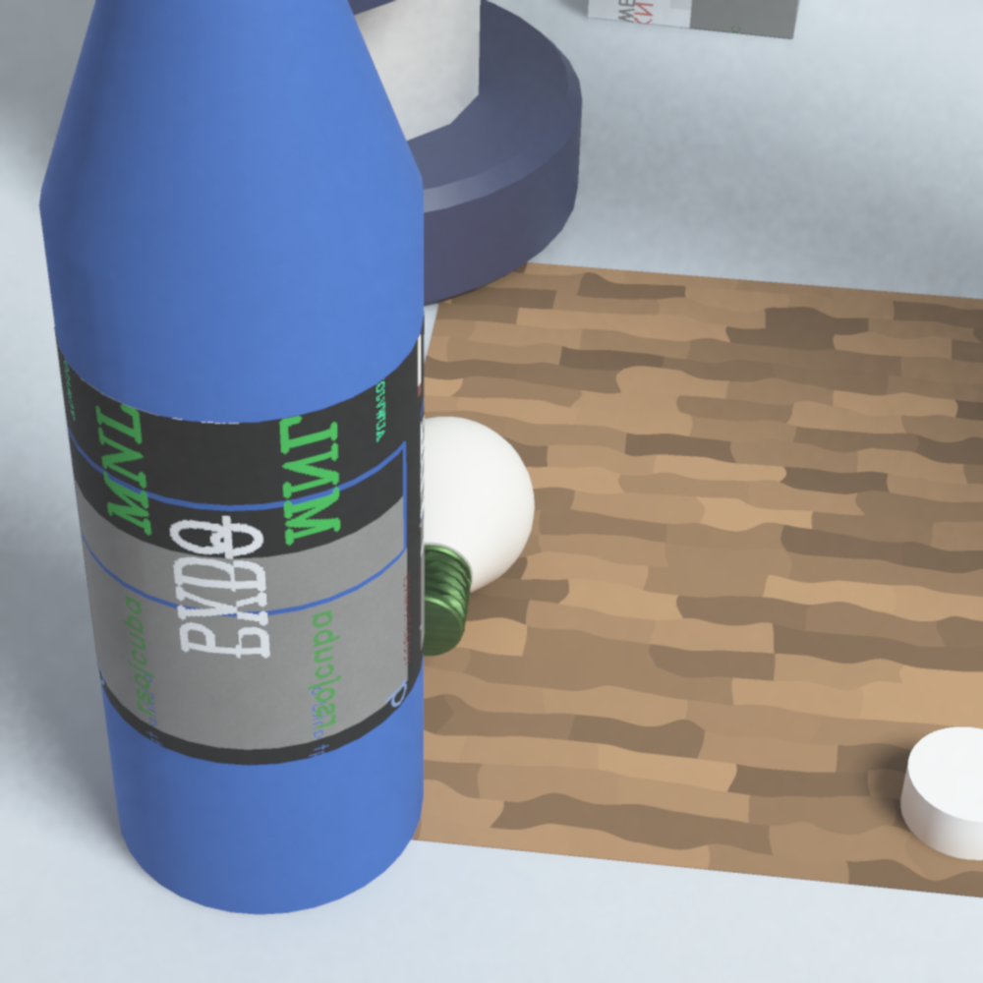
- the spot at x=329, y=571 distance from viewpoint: 355mm
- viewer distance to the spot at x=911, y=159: 625mm
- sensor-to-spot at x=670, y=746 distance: 439mm
